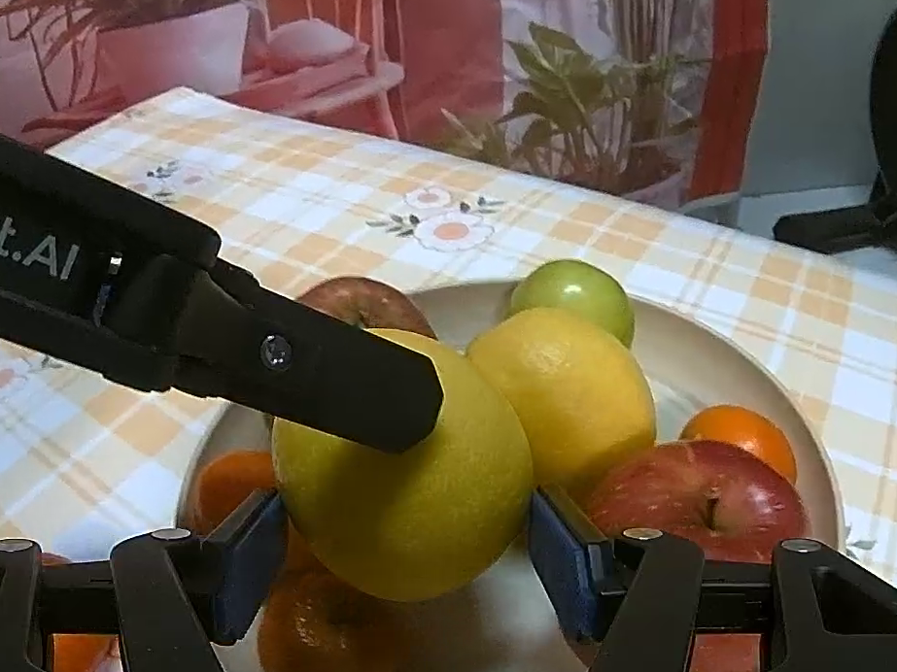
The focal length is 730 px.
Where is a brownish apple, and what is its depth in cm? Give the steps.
Position in the image: (362, 302)
Endpoints: (312, 287), (426, 320)
Span in pixels = √((426 − 312)² + (320 − 287)²) = 119 px
True span ≈ 3.6 cm
Distance = focal length × true span ÷ span in pixels = 730 × 3.6 ÷ 119 = 22.1 cm
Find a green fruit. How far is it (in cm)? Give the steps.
Position in the image: (563, 285)
Endpoints: (522, 281), (632, 311)
Span in pixels = √((632 − 522)² + (311 − 281)²) = 114 px
True span ≈ 4.0 cm
Distance = focal length × true span ÷ span in pixels = 730 × 4.0 ÷ 114 = 25.6 cm
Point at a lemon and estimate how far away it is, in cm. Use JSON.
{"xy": [411, 525], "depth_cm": 12.4}
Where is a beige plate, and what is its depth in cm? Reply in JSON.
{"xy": [487, 639], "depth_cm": 18.7}
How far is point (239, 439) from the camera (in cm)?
23.3
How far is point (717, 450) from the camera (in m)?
0.161
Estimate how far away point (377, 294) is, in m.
0.221
